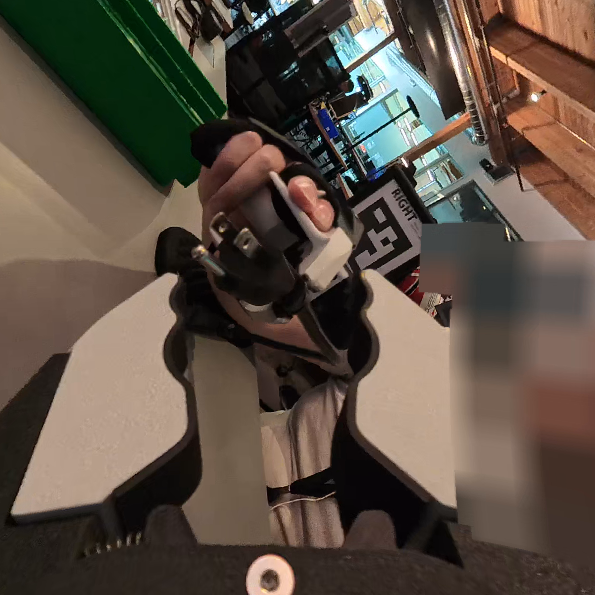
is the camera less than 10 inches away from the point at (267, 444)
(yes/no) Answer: No.
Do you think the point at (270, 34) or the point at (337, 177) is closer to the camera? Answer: point at (270, 34)
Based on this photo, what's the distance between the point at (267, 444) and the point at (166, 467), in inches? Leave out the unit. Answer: 19.2
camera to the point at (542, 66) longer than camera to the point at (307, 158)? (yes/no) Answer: Yes.
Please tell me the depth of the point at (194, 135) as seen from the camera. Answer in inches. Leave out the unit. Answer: 9.8
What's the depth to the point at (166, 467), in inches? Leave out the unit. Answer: 2.6
